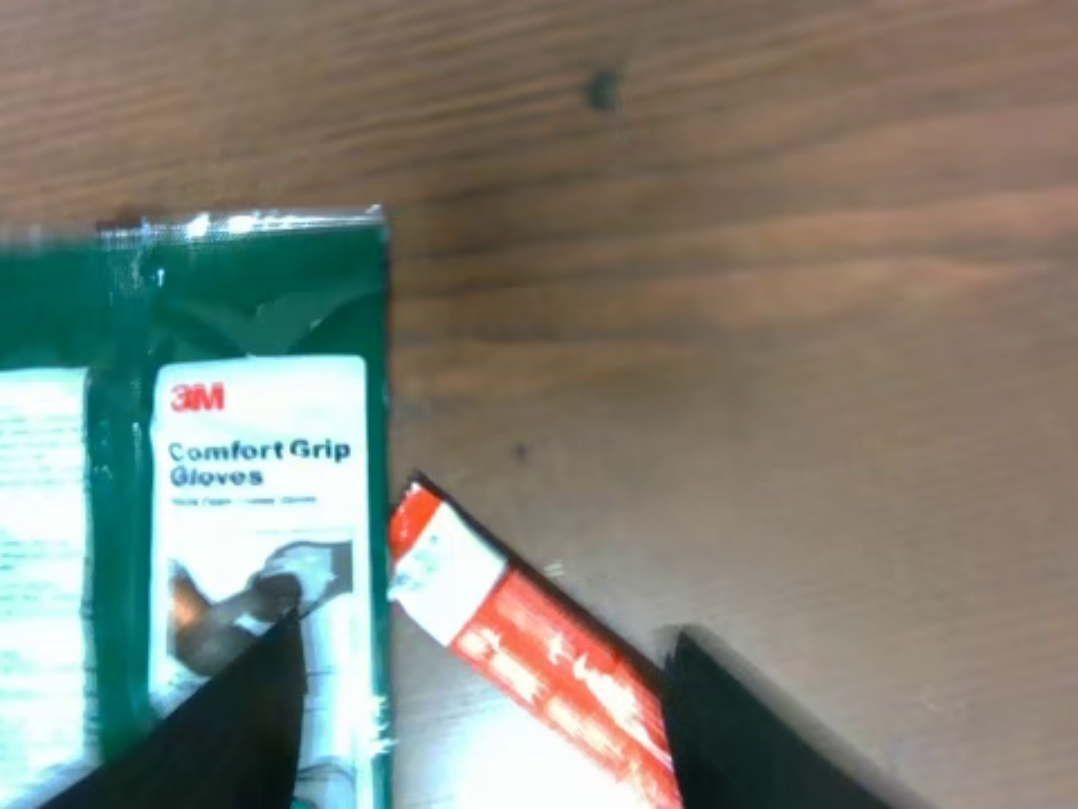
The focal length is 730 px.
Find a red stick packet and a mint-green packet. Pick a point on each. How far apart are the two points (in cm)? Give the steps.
Red stick packet: at (483, 605), depth ≈ 20.9 cm
Mint-green packet: at (160, 392), depth ≈ 20.7 cm
Gap in the image plane ≈ 11.1 cm
Depth gap = 20.9 − 20.7 = 0.2 cm
Straight-line distance = √(gap in the image plane² + depth gap²) = √(11.1² + 0.2²) = 11.1 cm
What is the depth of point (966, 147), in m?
0.210
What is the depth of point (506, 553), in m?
0.212
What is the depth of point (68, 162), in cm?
22.8
